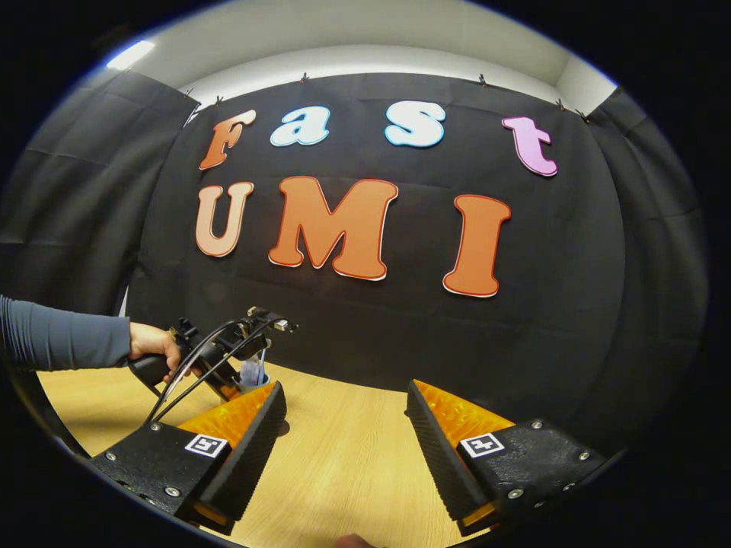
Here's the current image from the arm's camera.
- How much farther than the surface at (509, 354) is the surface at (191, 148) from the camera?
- 0.181 metres
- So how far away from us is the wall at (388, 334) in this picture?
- 0.640 metres
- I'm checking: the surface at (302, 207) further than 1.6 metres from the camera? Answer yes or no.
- no
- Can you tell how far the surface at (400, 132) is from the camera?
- 0.605 metres
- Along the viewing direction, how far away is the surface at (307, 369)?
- 0.691 metres
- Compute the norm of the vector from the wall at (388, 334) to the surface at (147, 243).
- 1.027 metres
